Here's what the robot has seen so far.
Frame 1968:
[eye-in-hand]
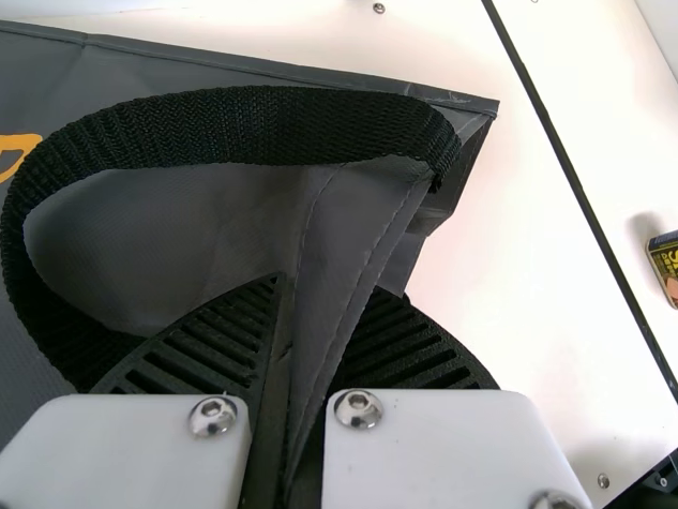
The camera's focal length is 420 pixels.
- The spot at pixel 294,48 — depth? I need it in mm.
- approximately 415 mm
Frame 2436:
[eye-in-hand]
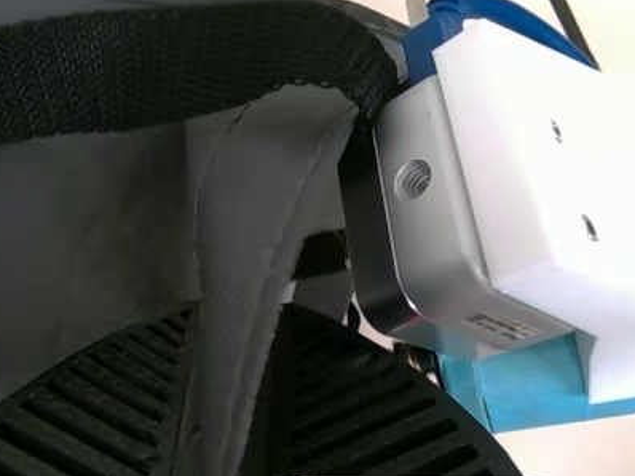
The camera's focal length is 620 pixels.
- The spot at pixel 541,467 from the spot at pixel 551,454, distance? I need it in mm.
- approximately 12 mm
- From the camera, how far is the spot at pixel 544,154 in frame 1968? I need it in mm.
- approximately 495 mm
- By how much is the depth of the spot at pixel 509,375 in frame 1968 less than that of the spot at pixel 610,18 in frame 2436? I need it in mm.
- 148 mm
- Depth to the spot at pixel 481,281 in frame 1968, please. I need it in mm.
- approximately 426 mm
